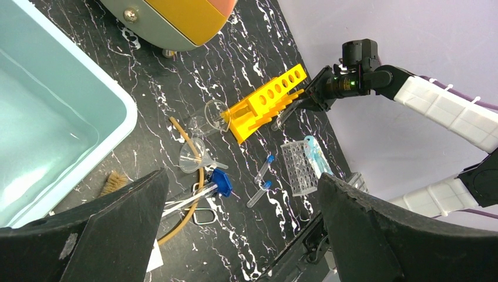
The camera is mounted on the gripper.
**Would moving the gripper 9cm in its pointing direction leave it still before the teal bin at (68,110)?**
Yep.

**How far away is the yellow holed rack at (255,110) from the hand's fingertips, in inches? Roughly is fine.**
14

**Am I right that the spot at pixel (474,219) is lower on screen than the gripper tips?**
Yep.

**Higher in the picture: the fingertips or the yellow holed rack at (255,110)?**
The yellow holed rack at (255,110).

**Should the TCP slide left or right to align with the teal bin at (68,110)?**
left

